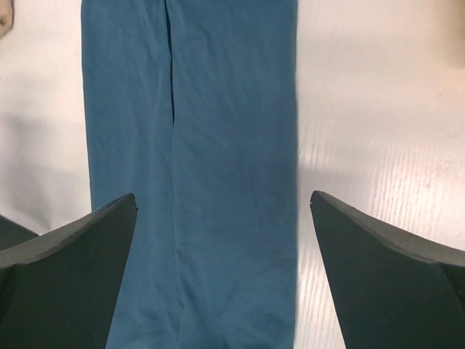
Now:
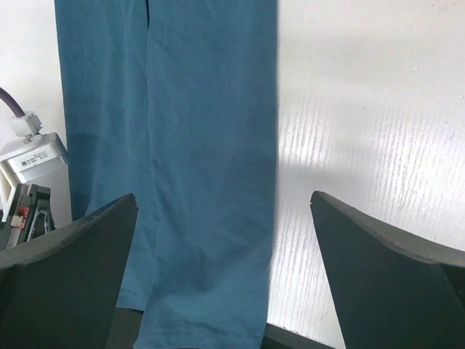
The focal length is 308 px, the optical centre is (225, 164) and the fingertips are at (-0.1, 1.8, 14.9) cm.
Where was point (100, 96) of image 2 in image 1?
[125, 184]
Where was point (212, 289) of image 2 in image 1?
out of view
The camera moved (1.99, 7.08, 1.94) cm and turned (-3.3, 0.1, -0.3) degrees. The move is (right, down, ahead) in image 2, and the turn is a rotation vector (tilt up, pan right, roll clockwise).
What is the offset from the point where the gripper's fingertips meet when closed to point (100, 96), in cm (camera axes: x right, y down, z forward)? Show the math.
Match in image 1: (125, 184)
Lens distortion: small
With the camera's turn undone = (125, 184) rotated by (3.3, -0.1, 0.3) degrees = (125, 166)
Parallax in y = 166 − 96 = 70 px
Pixels from centre = 166 − 164 = 2 px
Depth = (focal length × move down − pixels from centre × move ahead) / parallax = (308 × 7.08 − 2 × 1.94) / 70 = (2180.64 − 3.88) / 70 = 2176.76 / 70 = 31.1 cm
Right of the camera ≈ -12.8 cm
Down from the camera ≈ -6.9 cm
From the fingertips = (right, down, depth) − fingertips = (-12.8, -6.9, 31.1) − (-0.1, 1.8, 14.9) = (-12.7, -8.7, 16.2) cm
If I closed now, would that point be between the fingertips? no
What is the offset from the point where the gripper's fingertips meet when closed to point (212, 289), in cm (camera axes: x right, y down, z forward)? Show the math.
Match in image 1: out of view, so can't triangulate
Depth by eye ≈ 26.6 cm
Right of the camera = (x − centre x) × depth / focal length = (212 − 225) × 26.6 / 308 = -1.1 cm
Down from the camera = (y − centre y) × depth / focal length = (289 − 164) × 26.6 / 308 = 10.8 cm
From the fingertips = (right, down, depth) − fingertips = (-1.1, 10.8, 26.6) − (-0.1, 1.8, 14.9) = (-1.0, 9.0, 11.7) cm
If I closed now, would that point be between the fingertips? no
